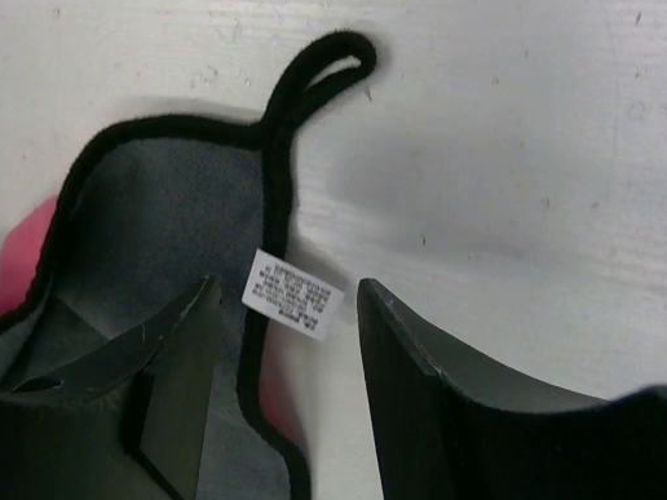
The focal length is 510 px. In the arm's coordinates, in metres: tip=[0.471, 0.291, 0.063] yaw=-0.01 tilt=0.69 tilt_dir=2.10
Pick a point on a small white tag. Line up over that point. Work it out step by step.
Small white tag: pixel (283, 292)
Going straight down, the gripper lands at: (337, 243)
Offset right in the image ≈ -0.017 m
Offset up in the image ≈ -0.019 m
Image right, in the arm's axes = (cos(yaw), sin(yaw)) = (cos(-0.01), sin(-0.01)) = (1.000, -0.010)
Image up, in the arm's axes = (-sin(yaw), cos(yaw)) = (0.010, 1.000)
Move = offset right × image right + offset up × image up = -0.017 × (1.000, -0.010) + (-0.019) × (0.010, 1.000) = (-0.017, -0.019) m
New position = tip + move = (0.471, 0.291) + (-0.017, -0.019) = (0.454, 0.272) m
Length of the move = √((-0.017)² + (-0.019)²) = 0.025 m
Lined up before the move (within 0.02 m)? 0.025 ≥ 0.02, so no
